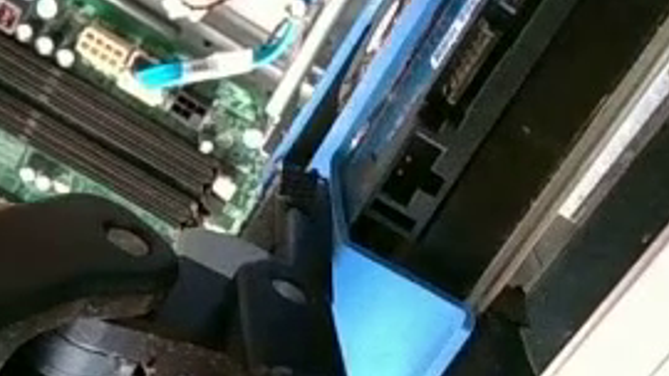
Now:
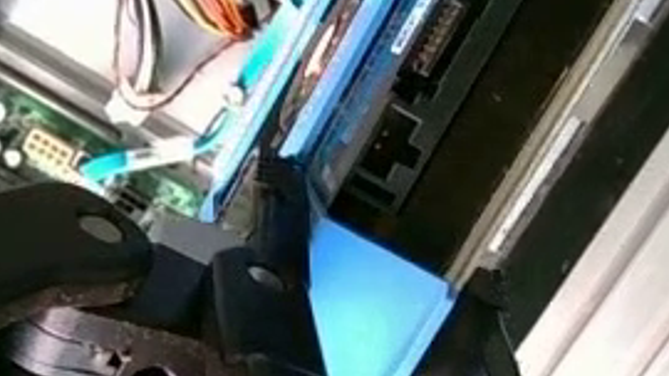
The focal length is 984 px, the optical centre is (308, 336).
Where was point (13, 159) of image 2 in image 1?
[66, 59]
